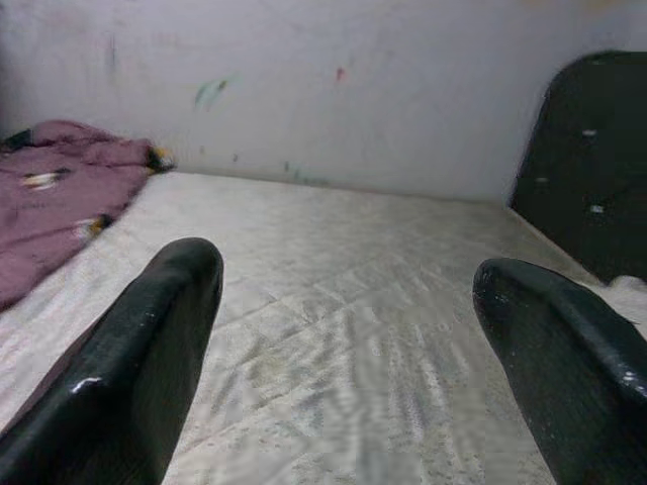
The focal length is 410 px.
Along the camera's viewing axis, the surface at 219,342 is 72.6 cm out.
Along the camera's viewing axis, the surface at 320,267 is 100.1 cm out.
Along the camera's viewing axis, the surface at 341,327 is 80.3 cm out.
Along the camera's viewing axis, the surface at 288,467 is 53.3 cm out.
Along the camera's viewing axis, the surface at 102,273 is 86.7 cm out.
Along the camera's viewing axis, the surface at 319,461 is 54.6 cm out.
